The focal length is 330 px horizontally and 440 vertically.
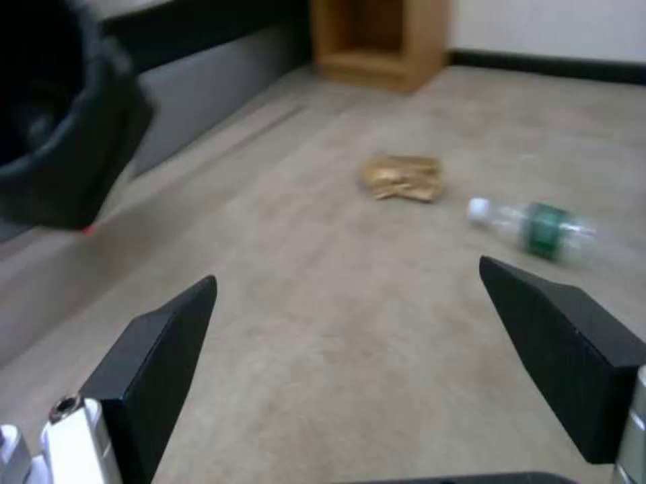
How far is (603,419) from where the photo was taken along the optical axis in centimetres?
7.6

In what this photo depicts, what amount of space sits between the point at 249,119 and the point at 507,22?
908mm

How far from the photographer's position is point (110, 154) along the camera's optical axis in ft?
1.500

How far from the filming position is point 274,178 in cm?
82.7

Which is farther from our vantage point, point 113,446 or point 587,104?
point 587,104

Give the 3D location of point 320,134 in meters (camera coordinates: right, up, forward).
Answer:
(-0.006, 0.231, 0.978)

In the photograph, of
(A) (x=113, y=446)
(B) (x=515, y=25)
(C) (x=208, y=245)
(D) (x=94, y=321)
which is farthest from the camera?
(B) (x=515, y=25)

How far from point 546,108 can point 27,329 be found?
1258mm

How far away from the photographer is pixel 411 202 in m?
0.696

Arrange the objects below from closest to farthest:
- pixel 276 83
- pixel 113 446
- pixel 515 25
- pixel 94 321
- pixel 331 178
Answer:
1. pixel 113 446
2. pixel 94 321
3. pixel 331 178
4. pixel 515 25
5. pixel 276 83

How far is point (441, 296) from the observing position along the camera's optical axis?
1.694 ft

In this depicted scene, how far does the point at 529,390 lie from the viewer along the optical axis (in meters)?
0.401

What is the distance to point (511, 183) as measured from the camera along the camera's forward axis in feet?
2.305

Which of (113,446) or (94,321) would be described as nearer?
(113,446)

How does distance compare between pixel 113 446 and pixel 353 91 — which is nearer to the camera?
pixel 113 446

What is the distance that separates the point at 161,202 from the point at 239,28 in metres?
0.546

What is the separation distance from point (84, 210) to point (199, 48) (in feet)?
2.246

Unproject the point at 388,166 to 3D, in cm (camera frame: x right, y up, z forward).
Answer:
(14.0, 11.5, 70.8)

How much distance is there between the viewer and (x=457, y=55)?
125.2 centimetres

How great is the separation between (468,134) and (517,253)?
39.1 cm

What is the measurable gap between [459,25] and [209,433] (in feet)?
4.236

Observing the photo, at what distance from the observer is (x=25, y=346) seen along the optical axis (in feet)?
1.758

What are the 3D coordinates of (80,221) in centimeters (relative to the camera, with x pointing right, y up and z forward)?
(-33.7, 1.8, 45.8)
